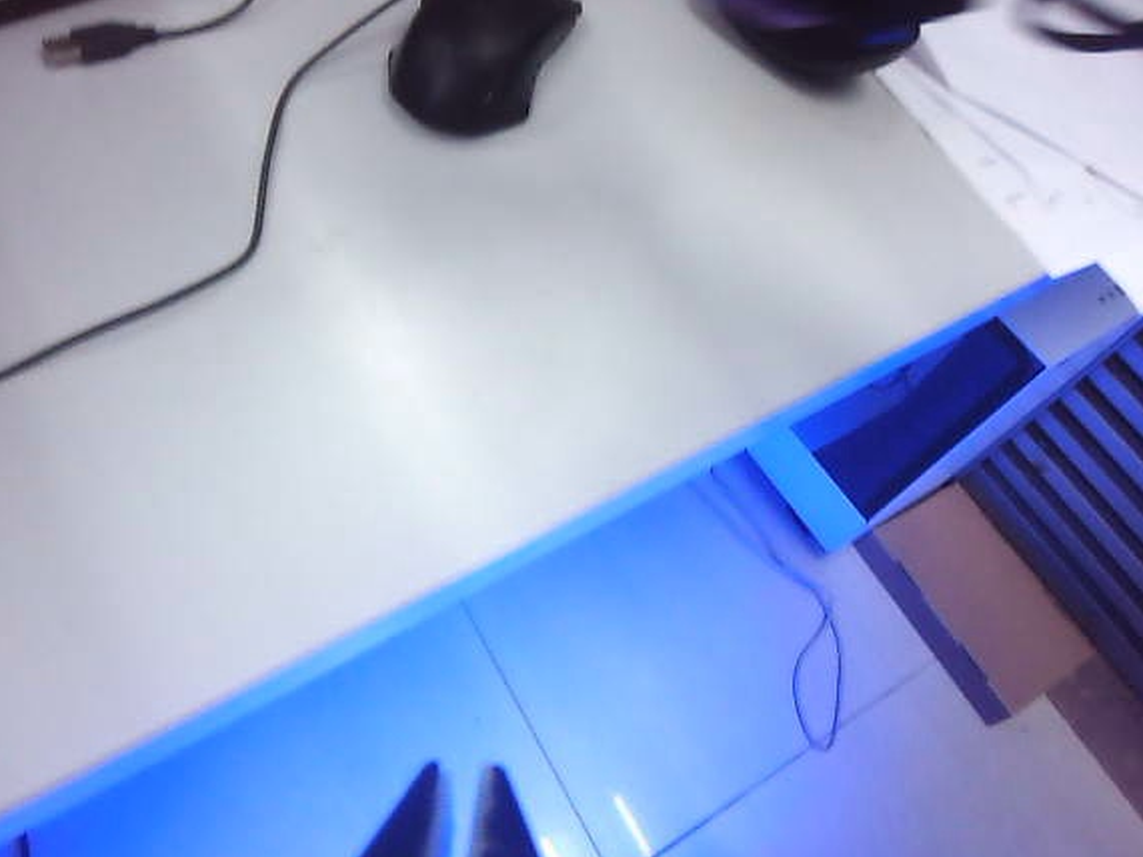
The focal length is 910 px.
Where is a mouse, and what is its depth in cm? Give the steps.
Pixel: (489, 23)
Opposite edges: (418, 14), (537, 75)
Size in pixels = sqrt((537 - 418)^2 + (75 - 14)^2) = 134 px
Physical size: about 5.7 cm
Distance = focal length * physical size / size in pixels = 910 * 5.7 / 134 = 38.7 cm
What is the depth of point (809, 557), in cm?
119.7
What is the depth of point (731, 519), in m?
1.201
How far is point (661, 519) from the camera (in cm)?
118.0
